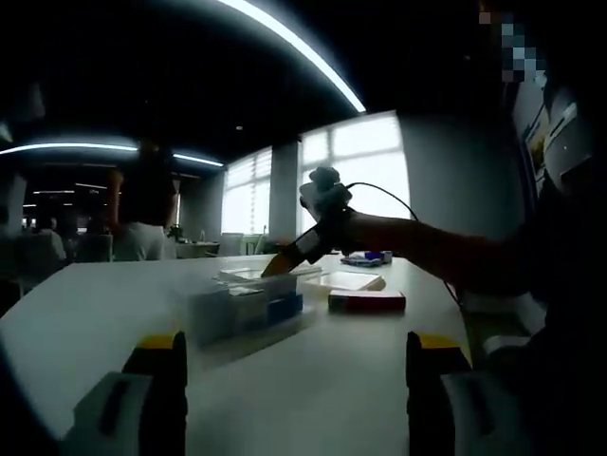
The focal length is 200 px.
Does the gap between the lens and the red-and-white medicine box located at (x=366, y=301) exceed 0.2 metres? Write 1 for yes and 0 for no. 1
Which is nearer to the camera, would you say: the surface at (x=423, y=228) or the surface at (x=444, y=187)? the surface at (x=423, y=228)
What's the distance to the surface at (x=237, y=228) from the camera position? 3.97 metres
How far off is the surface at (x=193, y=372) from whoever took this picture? 0.14 metres
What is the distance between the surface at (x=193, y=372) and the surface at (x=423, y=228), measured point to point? 0.35 metres
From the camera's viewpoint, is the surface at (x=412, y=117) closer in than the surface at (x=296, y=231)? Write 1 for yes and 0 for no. 1
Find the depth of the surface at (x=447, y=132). 1.63 metres
